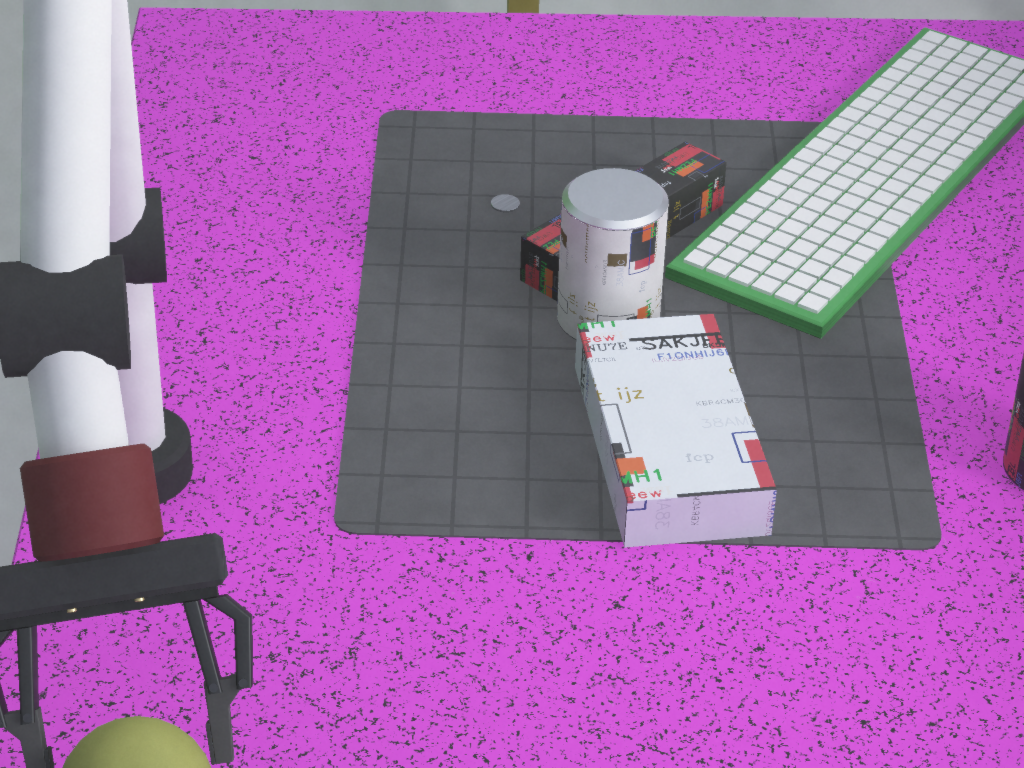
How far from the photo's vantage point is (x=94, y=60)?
1.214 meters

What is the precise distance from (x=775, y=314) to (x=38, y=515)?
694mm

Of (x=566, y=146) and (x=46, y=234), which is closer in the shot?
(x=46, y=234)

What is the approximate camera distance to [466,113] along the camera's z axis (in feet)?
6.374

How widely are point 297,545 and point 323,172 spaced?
1.432 ft

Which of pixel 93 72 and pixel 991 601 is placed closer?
pixel 93 72

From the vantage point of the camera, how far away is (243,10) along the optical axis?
207.1cm

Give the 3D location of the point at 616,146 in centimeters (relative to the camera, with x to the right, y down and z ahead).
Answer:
(8.4, -19.0, 190.9)

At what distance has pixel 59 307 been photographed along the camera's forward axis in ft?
3.880

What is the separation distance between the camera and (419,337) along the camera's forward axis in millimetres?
1703

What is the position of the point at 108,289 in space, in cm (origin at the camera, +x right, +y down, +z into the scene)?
(-20.1, -4.7, 118.8)

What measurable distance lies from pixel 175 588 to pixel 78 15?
294mm

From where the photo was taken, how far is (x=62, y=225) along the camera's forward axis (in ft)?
3.921

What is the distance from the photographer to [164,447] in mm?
1548

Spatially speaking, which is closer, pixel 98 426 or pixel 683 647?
pixel 98 426

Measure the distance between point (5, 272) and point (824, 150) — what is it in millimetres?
860

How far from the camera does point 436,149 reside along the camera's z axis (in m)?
1.899
